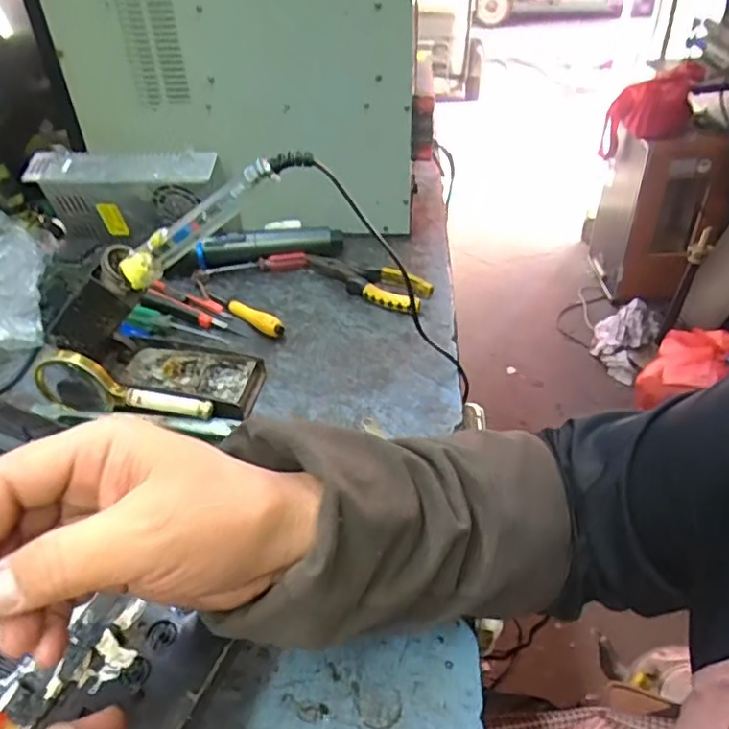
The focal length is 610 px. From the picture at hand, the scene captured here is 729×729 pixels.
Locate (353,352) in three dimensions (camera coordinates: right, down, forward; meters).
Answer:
(-0.011, -0.012, 0.594)

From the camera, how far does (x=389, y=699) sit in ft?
1.139

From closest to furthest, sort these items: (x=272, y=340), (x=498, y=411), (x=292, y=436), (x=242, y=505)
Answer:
(x=242, y=505)
(x=292, y=436)
(x=272, y=340)
(x=498, y=411)

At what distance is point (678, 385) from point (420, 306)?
1.202 meters

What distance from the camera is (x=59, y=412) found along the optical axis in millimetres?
516

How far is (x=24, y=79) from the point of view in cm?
95.9

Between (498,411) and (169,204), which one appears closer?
(169,204)

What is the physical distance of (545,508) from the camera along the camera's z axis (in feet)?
1.169

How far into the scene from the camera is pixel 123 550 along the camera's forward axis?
0.746ft

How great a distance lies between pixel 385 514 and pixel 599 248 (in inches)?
91.05

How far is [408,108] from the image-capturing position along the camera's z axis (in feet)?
2.248

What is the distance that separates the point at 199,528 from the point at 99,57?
24.91 inches

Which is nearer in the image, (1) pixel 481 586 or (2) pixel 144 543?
(2) pixel 144 543

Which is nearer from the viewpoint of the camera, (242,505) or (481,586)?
(242,505)

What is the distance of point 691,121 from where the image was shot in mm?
2136

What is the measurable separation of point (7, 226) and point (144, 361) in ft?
0.803

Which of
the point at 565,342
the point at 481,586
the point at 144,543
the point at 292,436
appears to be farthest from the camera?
the point at 565,342

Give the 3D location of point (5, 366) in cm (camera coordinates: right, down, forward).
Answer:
(-35.2, 0.2, 60.0)

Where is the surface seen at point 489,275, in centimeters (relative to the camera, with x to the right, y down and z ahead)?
(45.8, -32.5, 223.8)

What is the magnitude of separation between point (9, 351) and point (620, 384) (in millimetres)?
1598

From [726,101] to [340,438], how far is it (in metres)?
2.634

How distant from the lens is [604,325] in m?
1.942

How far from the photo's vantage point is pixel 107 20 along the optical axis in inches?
25.34
